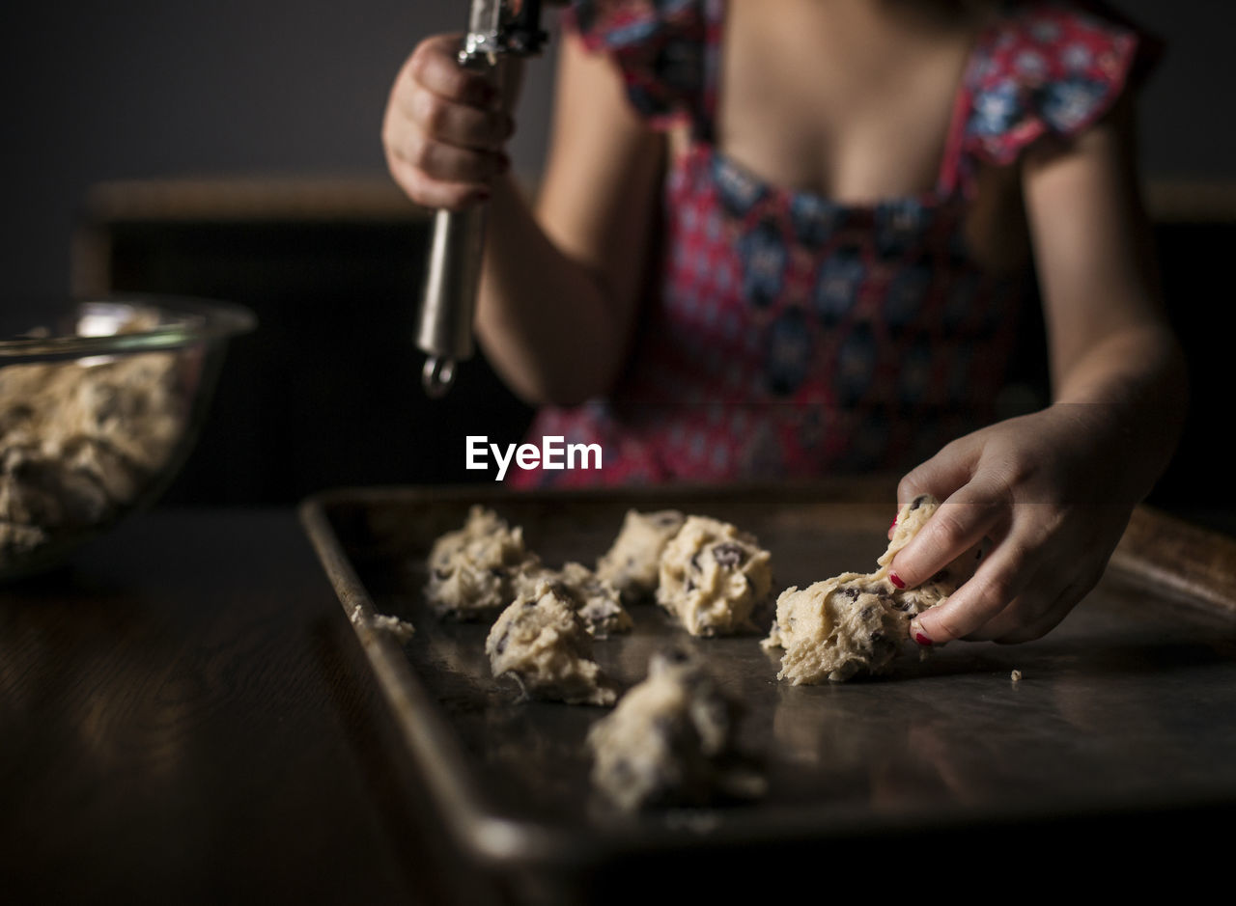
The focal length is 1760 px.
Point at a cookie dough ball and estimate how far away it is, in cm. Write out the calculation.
Location: (853, 614)
Edges: (779, 677), (937, 507)
Span in the image = sqrt((937 - 779)^2 + (677 - 507)^2) = 232 px
Real span: about 7.5 cm
Distance from the camera = focal length * real span / span in the image = 1760 * 7.5 / 232 = 56.9 cm
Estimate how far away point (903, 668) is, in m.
0.58
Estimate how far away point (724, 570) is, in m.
0.62
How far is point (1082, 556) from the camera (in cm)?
57.2
